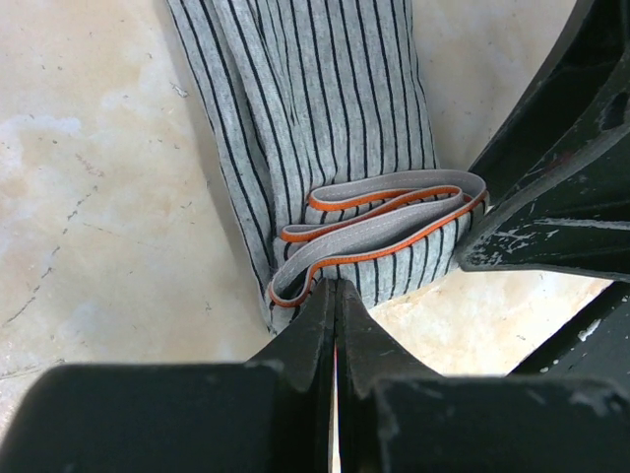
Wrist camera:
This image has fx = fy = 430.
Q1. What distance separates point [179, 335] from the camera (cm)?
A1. 15.1 cm

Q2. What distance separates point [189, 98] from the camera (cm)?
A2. 14.9 cm

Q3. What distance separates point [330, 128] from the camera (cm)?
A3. 15.7 cm

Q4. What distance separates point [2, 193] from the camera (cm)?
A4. 13.3 cm

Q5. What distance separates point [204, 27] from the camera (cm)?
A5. 14.4 cm

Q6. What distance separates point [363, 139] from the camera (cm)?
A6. 16.1 cm

